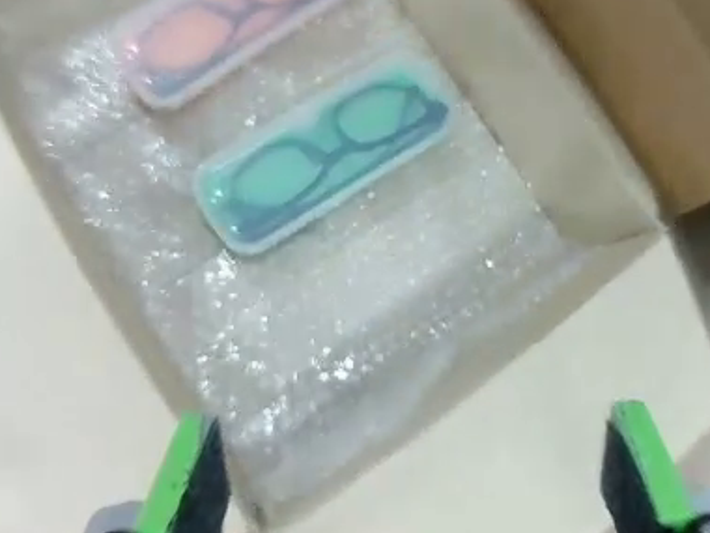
(1) depth check: the spot at pixel (111, 475) vs the spot at pixel (114, 116), which is farther
Reply in plain English.
Solution: Farther: the spot at pixel (114, 116)
(2) camera to the pink case seen at (241, 6) distance pls
Reply in plain English.
Solution: The pink case seen at (241, 6) sits about 41.3 centimetres away.
(3) between the green case seen at (326, 152) and the spot at pixel (342, 509) which is further from camera
Reply in plain English.
Solution: the green case seen at (326, 152)
